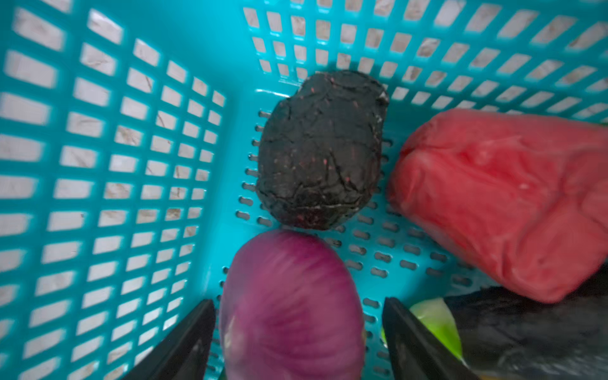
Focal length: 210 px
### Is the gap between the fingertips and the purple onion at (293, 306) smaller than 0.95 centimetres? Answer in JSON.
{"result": false}

